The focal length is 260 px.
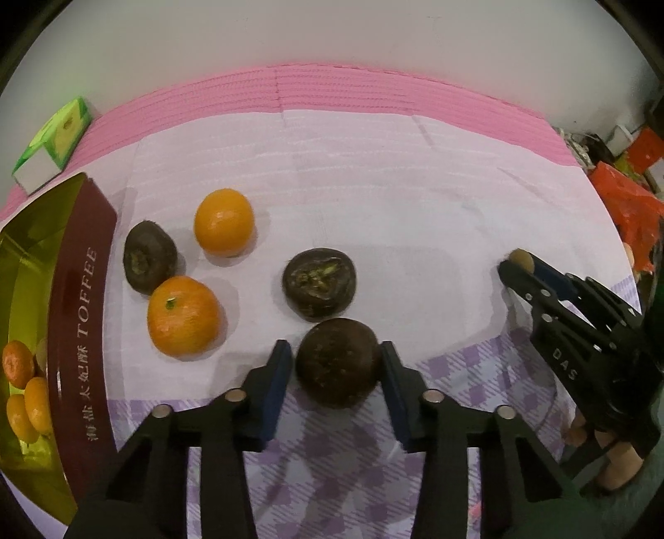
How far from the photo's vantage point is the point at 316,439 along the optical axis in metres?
0.109

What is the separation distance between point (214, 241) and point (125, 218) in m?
0.106

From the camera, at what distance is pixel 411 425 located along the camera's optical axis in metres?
0.067

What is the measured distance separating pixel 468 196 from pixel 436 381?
15.8cm

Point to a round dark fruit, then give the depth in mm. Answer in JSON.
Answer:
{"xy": [338, 362], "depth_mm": 102}

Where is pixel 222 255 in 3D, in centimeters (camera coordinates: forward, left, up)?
(13.2, 6.1, 1.4)

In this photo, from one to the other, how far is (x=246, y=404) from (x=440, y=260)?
145 millimetres

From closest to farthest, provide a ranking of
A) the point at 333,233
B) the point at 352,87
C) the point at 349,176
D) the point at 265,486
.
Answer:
the point at 265,486, the point at 333,233, the point at 349,176, the point at 352,87

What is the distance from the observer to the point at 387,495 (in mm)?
98

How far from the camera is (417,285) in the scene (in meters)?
0.151

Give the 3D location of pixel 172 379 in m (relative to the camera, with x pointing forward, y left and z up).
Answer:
(0.110, 0.086, -0.053)

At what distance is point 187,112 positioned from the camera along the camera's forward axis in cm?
20.1

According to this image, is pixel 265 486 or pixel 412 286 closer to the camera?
pixel 265 486

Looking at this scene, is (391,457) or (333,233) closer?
(391,457)

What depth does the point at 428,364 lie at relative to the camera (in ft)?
0.432

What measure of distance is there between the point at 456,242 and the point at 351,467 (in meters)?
0.162

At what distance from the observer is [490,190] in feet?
0.666

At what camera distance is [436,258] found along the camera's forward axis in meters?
0.161
